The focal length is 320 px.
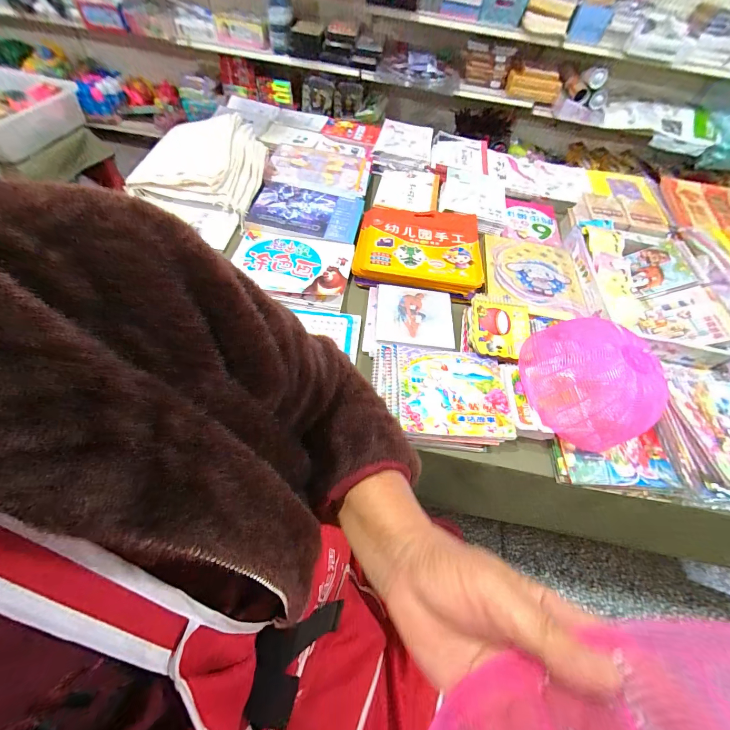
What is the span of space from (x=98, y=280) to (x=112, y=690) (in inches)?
8.07

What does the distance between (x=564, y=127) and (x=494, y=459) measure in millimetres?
2164

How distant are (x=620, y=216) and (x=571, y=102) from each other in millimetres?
1029

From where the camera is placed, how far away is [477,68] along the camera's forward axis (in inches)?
62.02

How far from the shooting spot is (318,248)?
0.801 metres

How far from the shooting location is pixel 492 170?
1115mm

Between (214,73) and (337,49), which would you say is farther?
(214,73)

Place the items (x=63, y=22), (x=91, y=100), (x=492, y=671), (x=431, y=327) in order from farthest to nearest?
1. (x=91, y=100)
2. (x=63, y=22)
3. (x=431, y=327)
4. (x=492, y=671)

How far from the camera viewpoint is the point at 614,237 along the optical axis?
860 mm

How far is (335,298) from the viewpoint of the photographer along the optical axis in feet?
2.357

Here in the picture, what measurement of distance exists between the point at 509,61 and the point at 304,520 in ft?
7.112

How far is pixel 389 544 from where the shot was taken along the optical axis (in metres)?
0.221

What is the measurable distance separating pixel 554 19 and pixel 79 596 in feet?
7.340

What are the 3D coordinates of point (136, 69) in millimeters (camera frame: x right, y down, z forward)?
(-1243, -1607, 1728)

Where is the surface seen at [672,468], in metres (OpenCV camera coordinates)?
(0.579, 0.195, 0.598)

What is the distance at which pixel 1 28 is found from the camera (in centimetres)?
160.8

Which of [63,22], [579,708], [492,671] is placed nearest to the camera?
[579,708]

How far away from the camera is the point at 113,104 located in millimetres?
1814

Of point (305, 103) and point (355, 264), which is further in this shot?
point (305, 103)

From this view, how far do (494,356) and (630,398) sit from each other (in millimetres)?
230

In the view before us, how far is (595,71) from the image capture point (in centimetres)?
146.2

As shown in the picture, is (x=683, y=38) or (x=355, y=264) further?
(x=683, y=38)

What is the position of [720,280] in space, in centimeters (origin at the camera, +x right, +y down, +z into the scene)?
(89.5, -21.2, 79.9)
